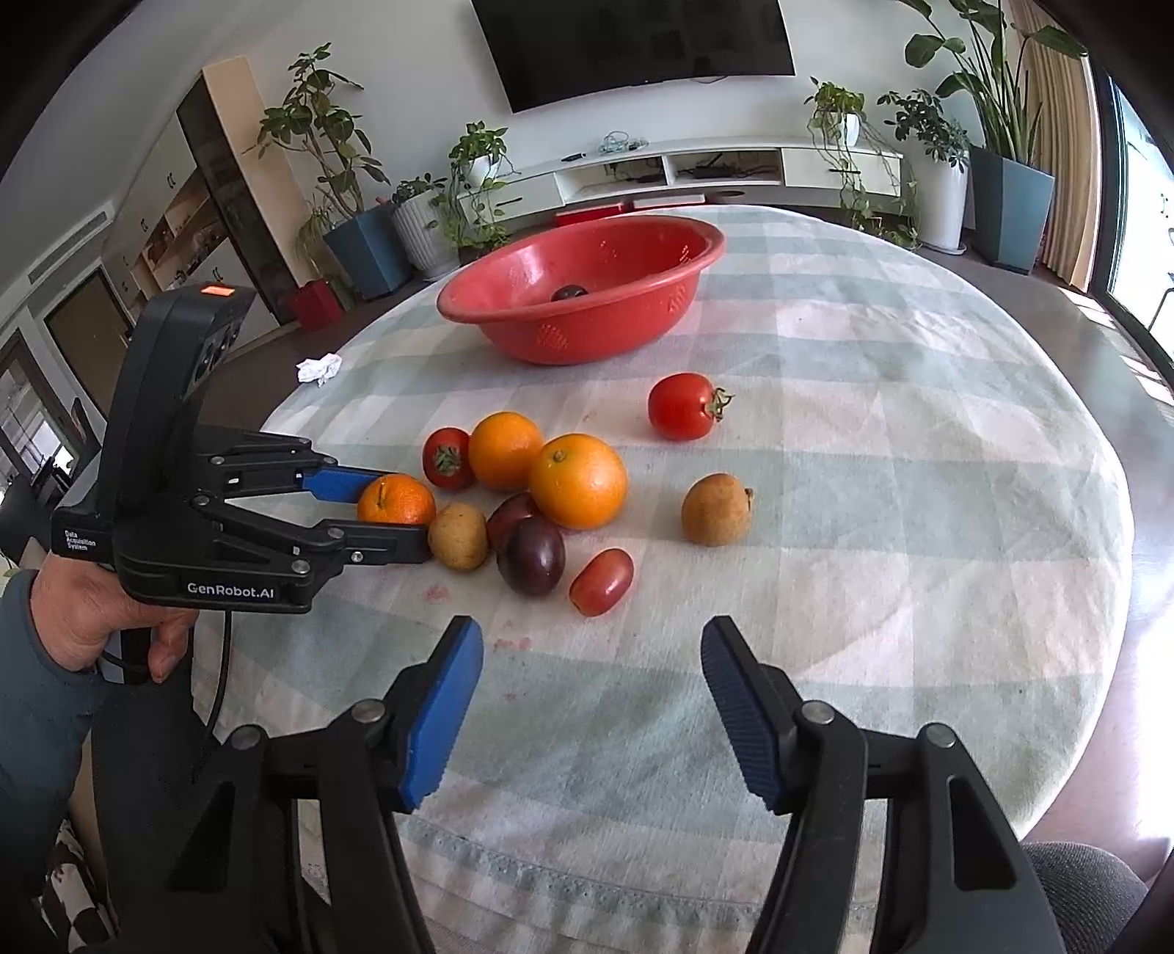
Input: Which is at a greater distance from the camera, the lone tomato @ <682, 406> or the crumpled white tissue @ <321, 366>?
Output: the crumpled white tissue
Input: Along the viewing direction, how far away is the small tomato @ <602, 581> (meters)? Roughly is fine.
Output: approximately 0.16 m
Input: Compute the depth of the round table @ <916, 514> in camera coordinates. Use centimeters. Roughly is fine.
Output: approximately 15 cm
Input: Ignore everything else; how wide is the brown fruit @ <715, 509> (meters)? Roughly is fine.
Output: approximately 0.03 m
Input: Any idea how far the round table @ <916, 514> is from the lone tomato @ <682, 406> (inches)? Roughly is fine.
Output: approximately 4 in
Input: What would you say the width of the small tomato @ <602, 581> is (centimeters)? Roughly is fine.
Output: approximately 2 cm
